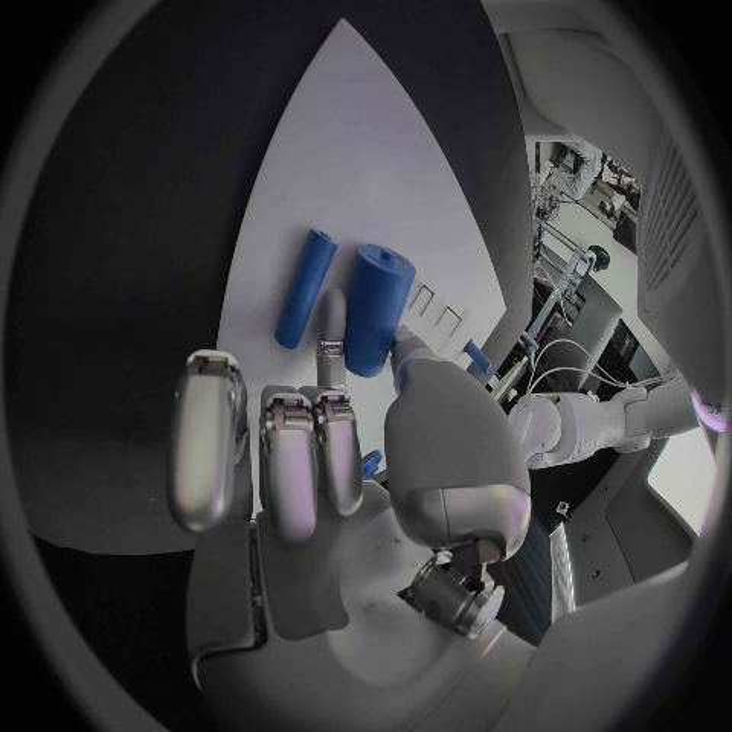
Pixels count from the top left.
What's the distance to the thick blue cylinder @ <377, 305> from the camera position?
A. 10.2 centimeters
B. 16.5 centimeters

A

Camera distance of the board @ <328, 153>?
A. 13.0 centimeters
B. 2.2 centimeters
C. 4.0 centimeters
D. 7.2 centimeters

D

How wide is the thinner blue cylinder @ <305, 284> from the gripper's point of view?

1.5 centimeters

